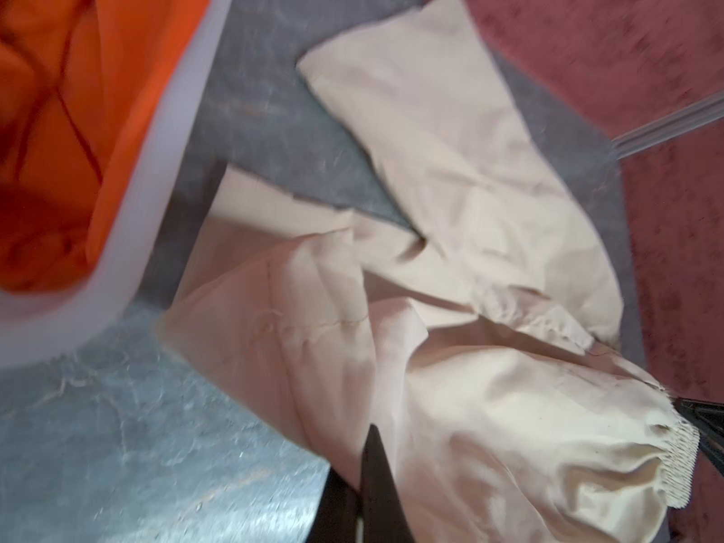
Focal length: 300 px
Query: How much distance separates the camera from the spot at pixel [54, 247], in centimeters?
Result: About 14.0 centimeters.
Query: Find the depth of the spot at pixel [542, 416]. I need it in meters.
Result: 0.275 meters from the camera.
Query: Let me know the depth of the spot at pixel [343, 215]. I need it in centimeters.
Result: Roughly 28.2 centimeters.
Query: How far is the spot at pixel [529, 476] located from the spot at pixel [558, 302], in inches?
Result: That's roughly 9.6 inches.
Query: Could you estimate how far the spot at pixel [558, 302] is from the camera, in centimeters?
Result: Looks like 43.6 centimeters.
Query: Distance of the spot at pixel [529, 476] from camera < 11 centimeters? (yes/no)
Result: No
